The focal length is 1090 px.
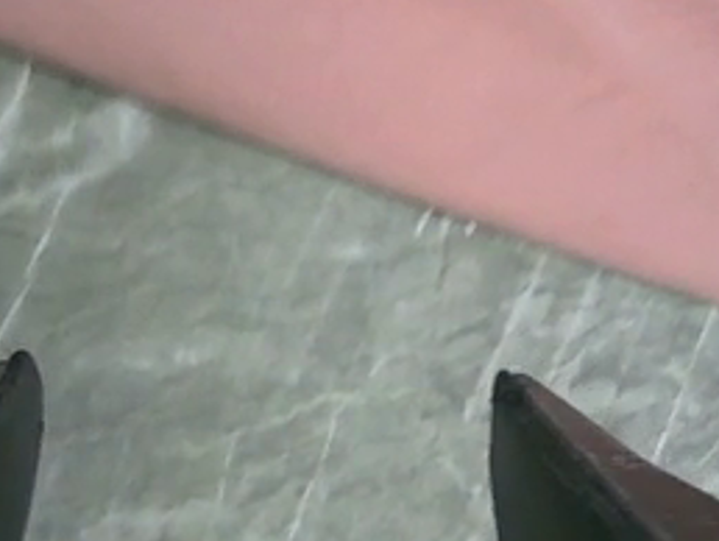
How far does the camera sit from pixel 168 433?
269mm

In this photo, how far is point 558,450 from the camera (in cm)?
11.3

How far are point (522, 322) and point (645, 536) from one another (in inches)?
10.48

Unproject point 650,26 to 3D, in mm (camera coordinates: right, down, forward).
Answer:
(97, -82, 370)

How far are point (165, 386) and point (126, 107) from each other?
6.8cm

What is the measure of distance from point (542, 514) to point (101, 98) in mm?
164

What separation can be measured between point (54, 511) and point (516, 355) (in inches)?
6.39

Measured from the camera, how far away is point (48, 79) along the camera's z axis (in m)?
0.237

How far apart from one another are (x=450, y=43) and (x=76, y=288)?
12.8cm

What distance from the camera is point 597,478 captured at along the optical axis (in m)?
0.104

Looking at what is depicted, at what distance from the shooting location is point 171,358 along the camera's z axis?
267 millimetres

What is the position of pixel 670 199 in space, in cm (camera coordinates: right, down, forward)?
(10.9, -2.5, 39.1)

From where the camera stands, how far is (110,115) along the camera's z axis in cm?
24.8

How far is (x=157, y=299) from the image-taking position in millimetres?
262

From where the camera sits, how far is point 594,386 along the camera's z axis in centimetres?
38.4

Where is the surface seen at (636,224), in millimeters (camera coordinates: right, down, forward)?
(95, -16, 380)

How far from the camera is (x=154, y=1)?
0.248 metres
